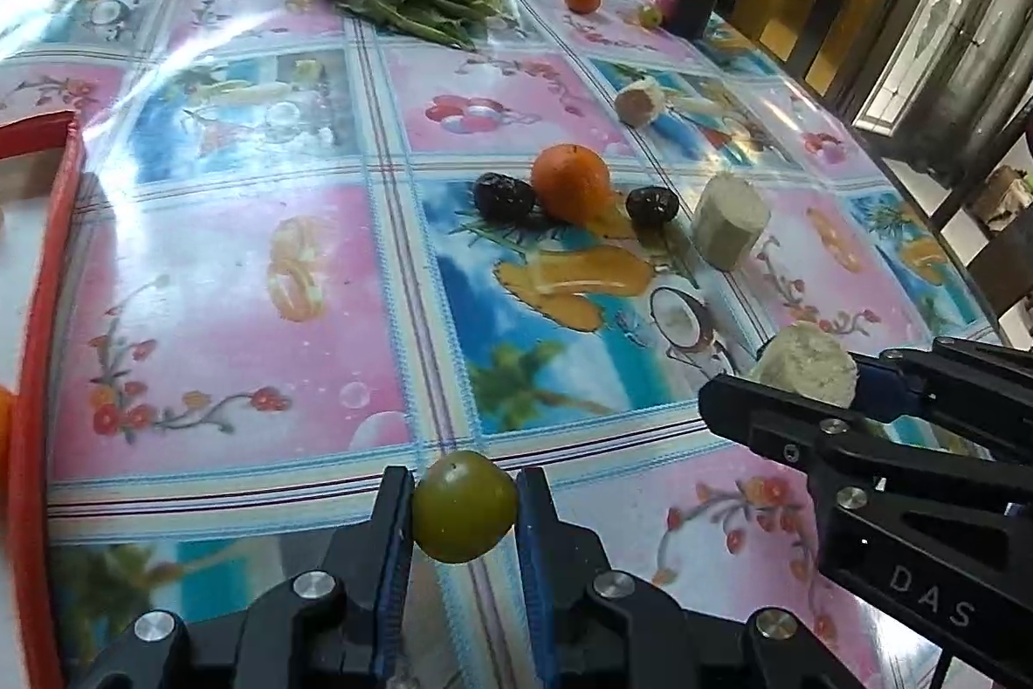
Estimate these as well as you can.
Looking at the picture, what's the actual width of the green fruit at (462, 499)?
around 2.4 cm
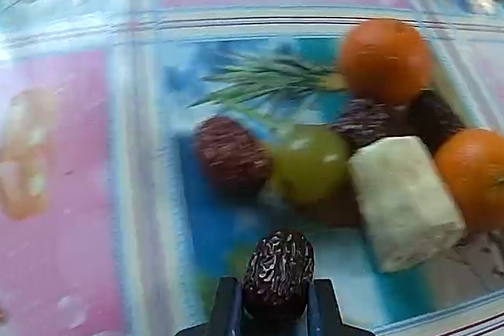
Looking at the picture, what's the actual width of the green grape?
around 2.3 cm
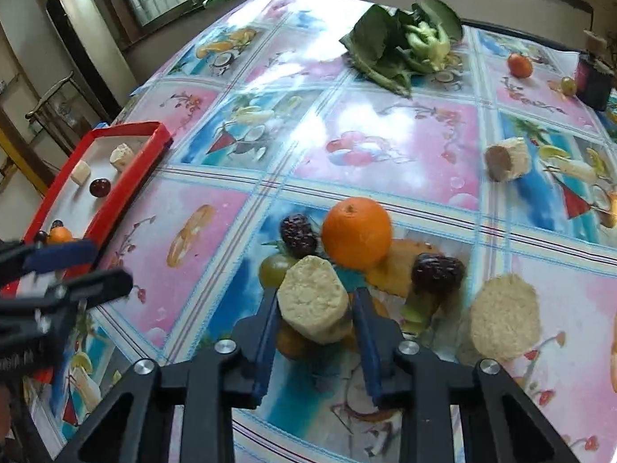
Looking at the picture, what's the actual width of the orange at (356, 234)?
around 3.3 cm
